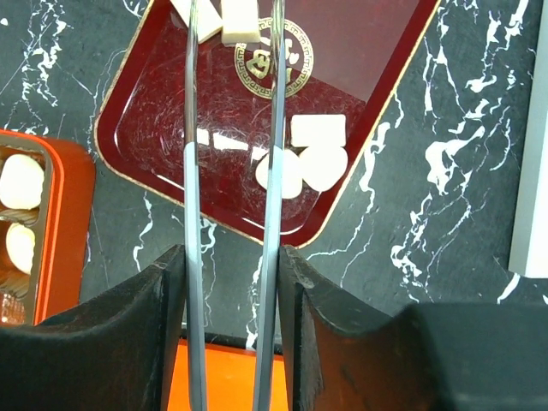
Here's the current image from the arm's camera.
### Given the spot at pixel (363, 186) and the spot at pixel (69, 202), return the one closer to the camera. Return JSON.
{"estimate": "spot at pixel (69, 202)"}

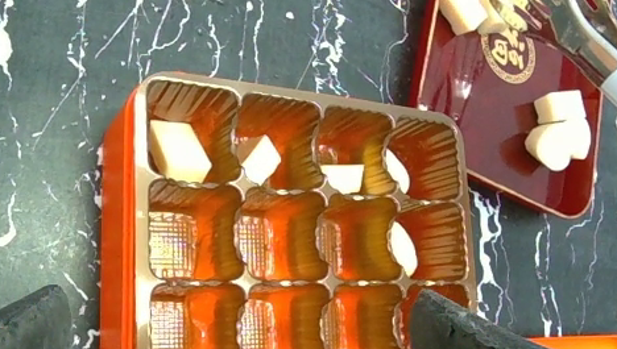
### Given the spot at pixel (17, 80) and the spot at pixel (23, 331), return the one closer to the camera. Return JSON.
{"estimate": "spot at pixel (23, 331)"}

